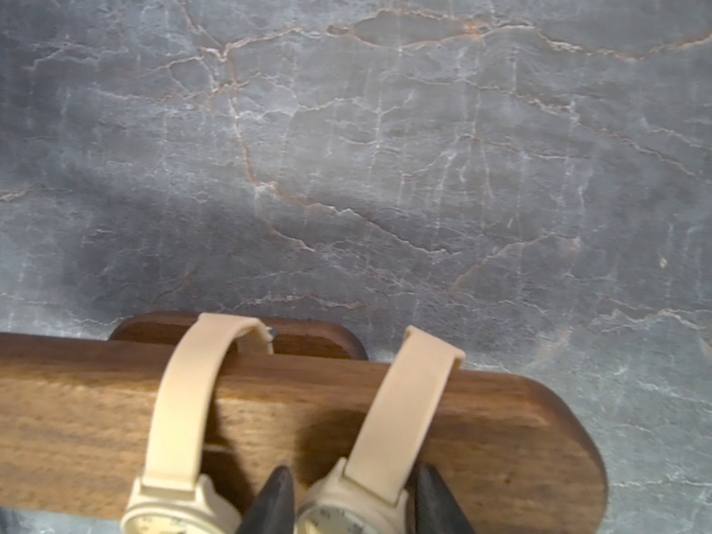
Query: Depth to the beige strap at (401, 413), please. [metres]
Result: About 0.091 m.
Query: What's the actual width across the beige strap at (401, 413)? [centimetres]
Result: Close to 1.4 cm.
